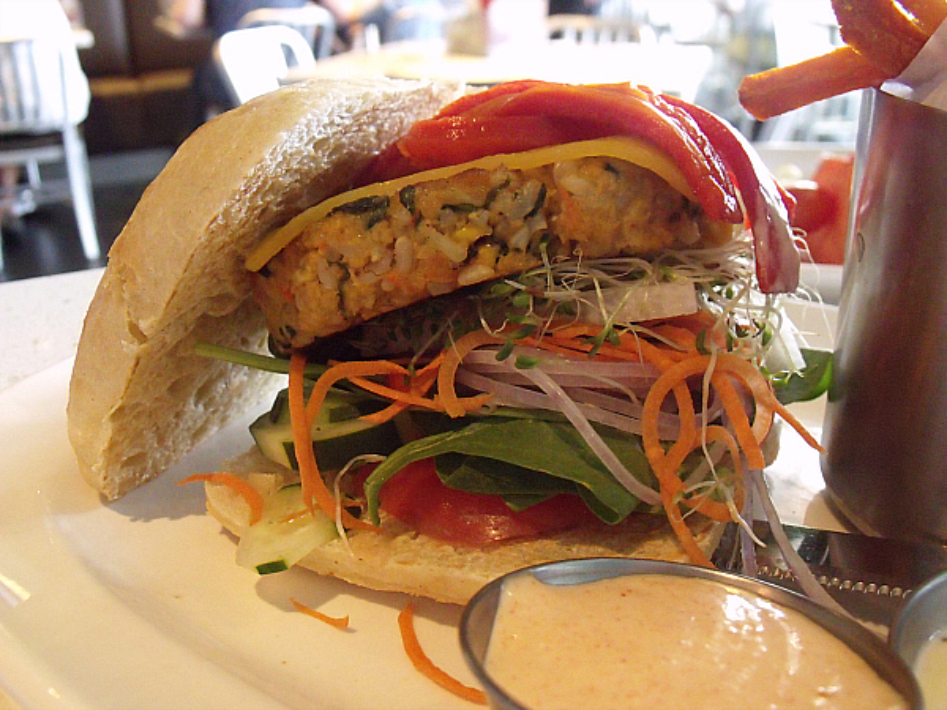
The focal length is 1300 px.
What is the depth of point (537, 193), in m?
0.27
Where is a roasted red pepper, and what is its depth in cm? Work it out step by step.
Position in the image: (603, 119)
Endpoints: (420, 122), (789, 198)
Apparent span = sqrt((789 - 420)**2 + (198 - 122)**2) = 377 px
Physical span ~ 7.9 cm
Depth = focal length * physical span / apparent span = 1300 * 7.9 / 377 = 27.2 cm
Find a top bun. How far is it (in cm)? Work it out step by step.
Position in the image: (210, 273)
Endpoints: (81, 469), (340, 81)
Apparent span = sqrt((340 - 81)**2 + (469 - 81)**2) = 467 px
Physical span ~ 10.0 cm
Depth = focal length * physical span / apparent span = 1300 * 10.0 / 467 = 27.8 cm
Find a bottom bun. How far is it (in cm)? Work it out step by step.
Position in the image: (447, 559)
Endpoints: (210, 511), (707, 554)
Apparent span = sqrt((707 - 210)**2 + (554 - 511)**2) = 499 px
Physical span ~ 10.3 cm
Depth = focal length * physical span / apparent span = 1300 * 10.3 / 499 = 26.8 cm
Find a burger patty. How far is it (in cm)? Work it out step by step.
Position in the image: (467, 239)
Endpoints: (259, 286), (728, 224)
Apparent span = sqrt((728 - 259)**2 + (286 - 224)**2) = 473 px
Physical span ~ 9.9 cm
Depth = focal length * physical span / apparent span = 1300 * 9.9 / 473 = 27.2 cm
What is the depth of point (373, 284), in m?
0.28
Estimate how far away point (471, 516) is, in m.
0.27
